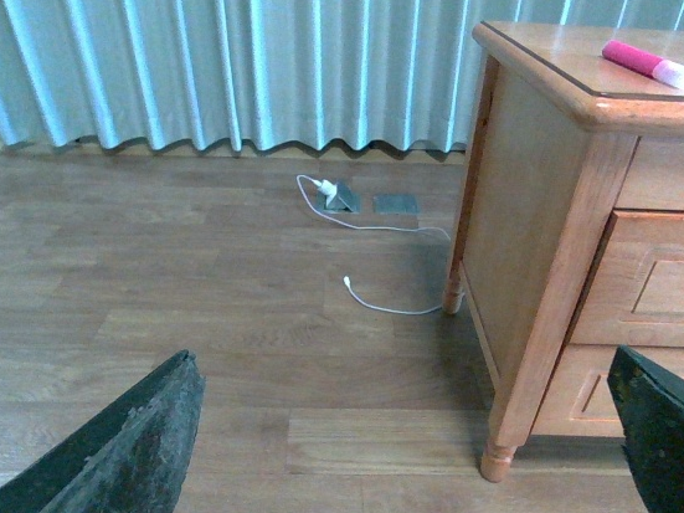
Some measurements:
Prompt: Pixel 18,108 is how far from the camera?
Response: roughly 1.601m

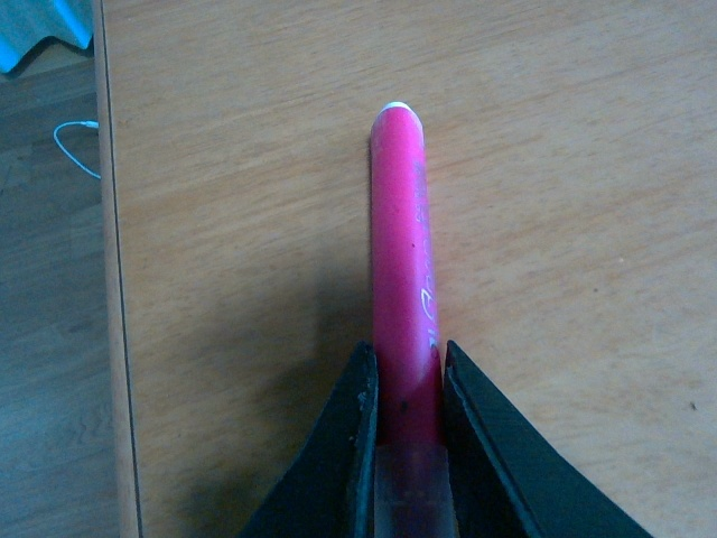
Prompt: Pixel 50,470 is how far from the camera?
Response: roughly 0.594m

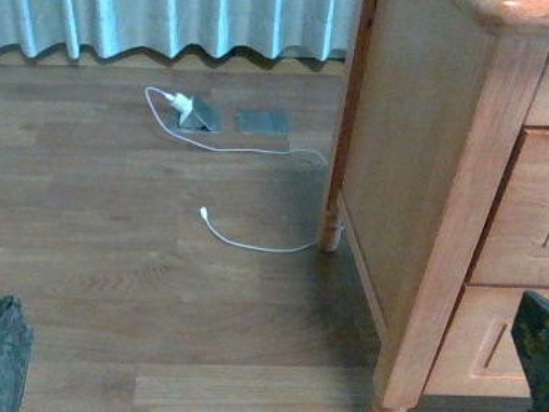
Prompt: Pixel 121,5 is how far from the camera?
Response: roughly 1.589m

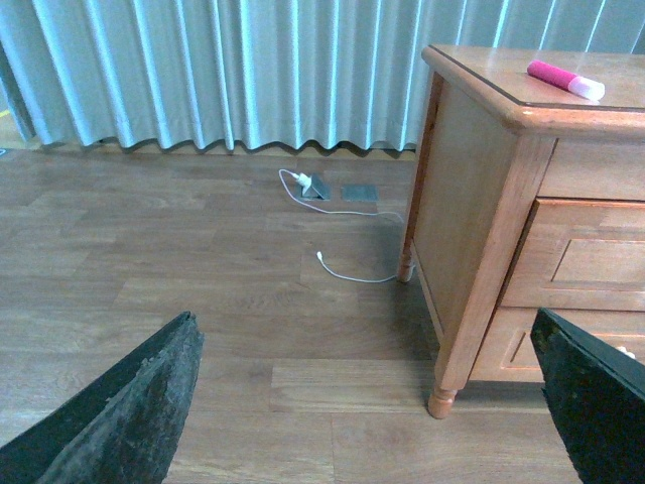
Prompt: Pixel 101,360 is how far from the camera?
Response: roughly 0.768m

